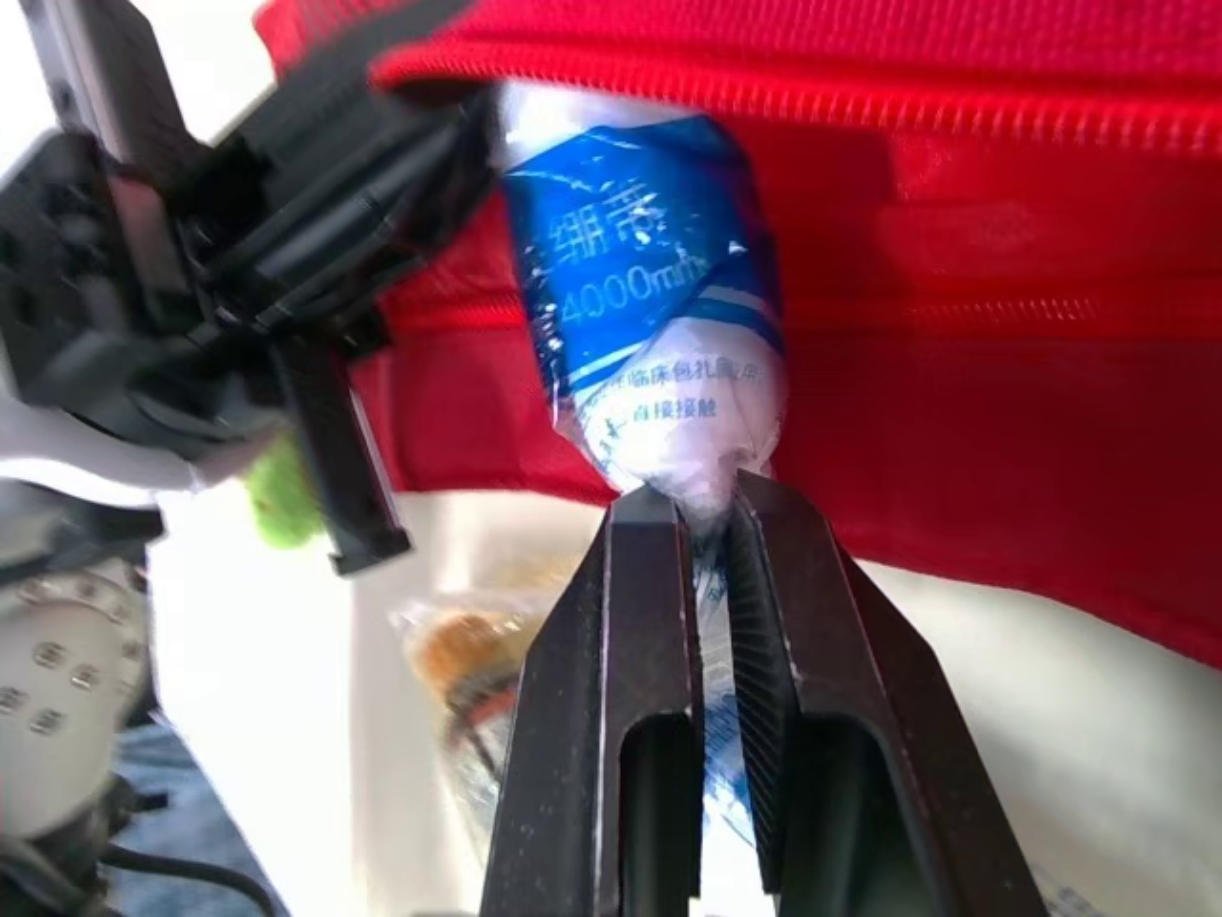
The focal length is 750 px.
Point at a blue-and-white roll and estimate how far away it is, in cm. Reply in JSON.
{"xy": [638, 289], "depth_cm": 9.3}
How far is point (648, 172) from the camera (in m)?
0.095
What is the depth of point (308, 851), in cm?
30.4
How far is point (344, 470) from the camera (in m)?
0.139
